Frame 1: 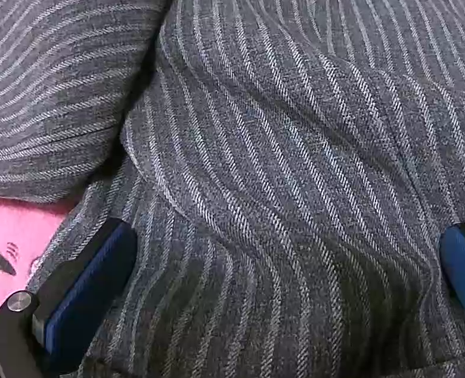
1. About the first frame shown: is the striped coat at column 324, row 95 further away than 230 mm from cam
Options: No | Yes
No
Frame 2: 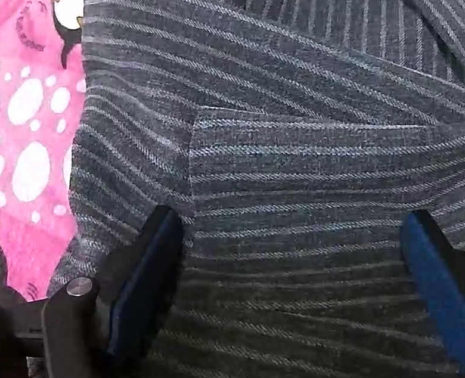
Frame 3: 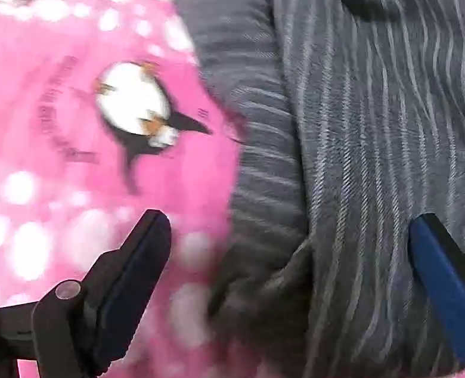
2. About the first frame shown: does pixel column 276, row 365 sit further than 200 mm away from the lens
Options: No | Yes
No
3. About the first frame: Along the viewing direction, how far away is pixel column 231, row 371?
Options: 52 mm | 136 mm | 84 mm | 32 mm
84 mm
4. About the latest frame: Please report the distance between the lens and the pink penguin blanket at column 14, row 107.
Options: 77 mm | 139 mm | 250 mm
139 mm
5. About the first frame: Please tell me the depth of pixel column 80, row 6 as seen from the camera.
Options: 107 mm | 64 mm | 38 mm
107 mm
